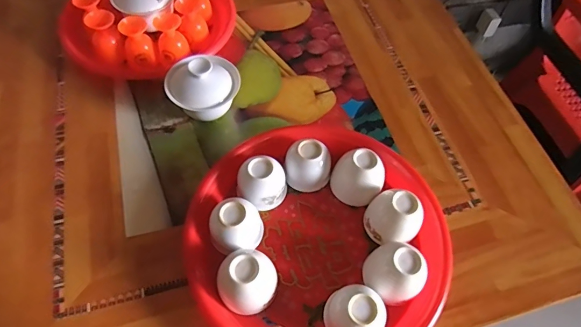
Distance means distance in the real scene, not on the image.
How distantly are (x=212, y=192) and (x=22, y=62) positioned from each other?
0.331 meters

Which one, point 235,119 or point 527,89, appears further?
point 527,89

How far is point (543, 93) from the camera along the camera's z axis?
749 mm

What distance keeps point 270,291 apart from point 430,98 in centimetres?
32.8

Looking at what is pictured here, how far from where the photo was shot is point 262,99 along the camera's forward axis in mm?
528

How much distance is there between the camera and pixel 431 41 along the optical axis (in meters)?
0.594

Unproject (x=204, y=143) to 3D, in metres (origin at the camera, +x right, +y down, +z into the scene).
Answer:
(-0.102, -0.023, 0.490)

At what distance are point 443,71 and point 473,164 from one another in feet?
0.481

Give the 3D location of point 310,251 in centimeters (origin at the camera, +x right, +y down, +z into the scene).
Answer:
(2.0, 9.0, 42.1)

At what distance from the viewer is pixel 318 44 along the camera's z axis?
586 mm

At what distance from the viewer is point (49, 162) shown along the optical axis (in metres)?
0.466

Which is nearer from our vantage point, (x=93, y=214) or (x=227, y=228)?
(x=227, y=228)

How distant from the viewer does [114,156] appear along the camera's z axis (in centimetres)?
47.8

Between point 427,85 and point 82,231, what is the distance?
45.3 centimetres

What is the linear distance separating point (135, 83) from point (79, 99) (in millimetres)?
72

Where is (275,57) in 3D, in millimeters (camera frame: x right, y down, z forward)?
(-21, -147, 570)

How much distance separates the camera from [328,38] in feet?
1.943

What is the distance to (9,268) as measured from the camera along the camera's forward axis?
1.321ft

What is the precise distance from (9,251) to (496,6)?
115.8 centimetres

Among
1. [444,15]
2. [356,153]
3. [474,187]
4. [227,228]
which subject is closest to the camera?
[227,228]

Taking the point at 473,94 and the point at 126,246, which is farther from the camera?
the point at 473,94

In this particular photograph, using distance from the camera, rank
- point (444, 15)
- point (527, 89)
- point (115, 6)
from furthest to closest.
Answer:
point (527, 89) > point (444, 15) > point (115, 6)

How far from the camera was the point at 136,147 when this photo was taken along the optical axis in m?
0.479
